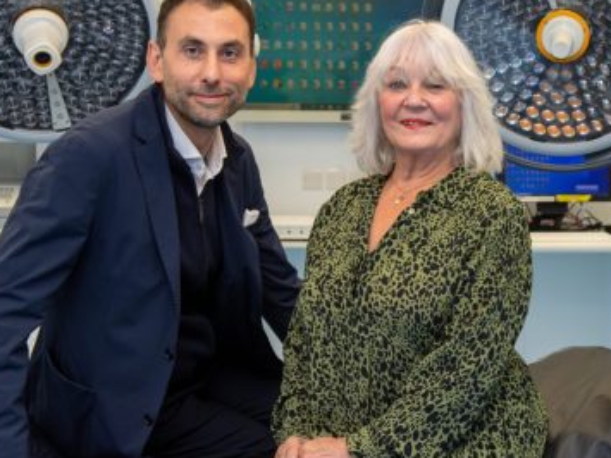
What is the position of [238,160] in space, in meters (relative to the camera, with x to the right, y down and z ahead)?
(-0.14, -0.14, 2.22)

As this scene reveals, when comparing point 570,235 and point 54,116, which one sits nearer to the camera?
point 54,116

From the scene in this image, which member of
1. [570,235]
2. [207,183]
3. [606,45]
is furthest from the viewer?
[570,235]

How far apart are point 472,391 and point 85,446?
0.73 m

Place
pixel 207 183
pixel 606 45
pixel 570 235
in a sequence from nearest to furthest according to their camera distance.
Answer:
pixel 606 45
pixel 207 183
pixel 570 235

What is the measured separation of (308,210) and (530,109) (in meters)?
2.53

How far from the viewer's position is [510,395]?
1739 millimetres

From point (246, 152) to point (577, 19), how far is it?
84 cm

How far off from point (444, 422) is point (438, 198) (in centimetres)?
37

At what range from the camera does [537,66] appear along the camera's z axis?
167 centimetres

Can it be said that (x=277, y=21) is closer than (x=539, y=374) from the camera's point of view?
No

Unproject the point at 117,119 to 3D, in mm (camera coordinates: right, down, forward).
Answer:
(-335, -196, 1946)

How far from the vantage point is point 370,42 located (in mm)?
3949

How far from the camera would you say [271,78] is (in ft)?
13.1

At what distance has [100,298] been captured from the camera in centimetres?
195

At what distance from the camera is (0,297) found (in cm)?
182

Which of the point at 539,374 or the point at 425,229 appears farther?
the point at 539,374

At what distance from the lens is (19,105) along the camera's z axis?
70.2 inches

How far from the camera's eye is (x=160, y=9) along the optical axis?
1904 millimetres

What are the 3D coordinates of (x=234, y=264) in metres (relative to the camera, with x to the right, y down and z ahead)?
(-0.14, 0.07, 2.13)

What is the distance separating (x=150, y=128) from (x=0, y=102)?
29 centimetres

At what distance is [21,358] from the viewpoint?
5.96ft

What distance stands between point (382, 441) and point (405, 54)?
0.65 metres
